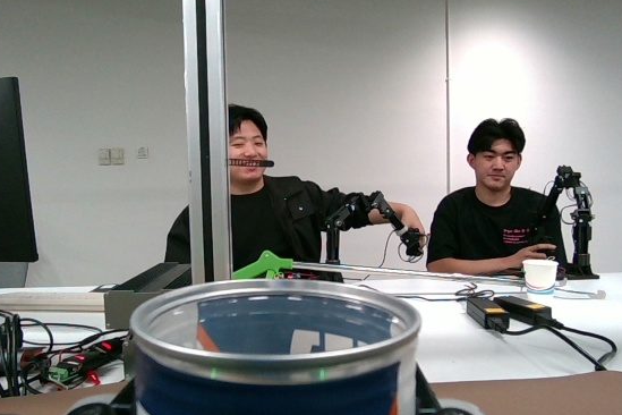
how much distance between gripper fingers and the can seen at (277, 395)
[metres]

0.078 metres.

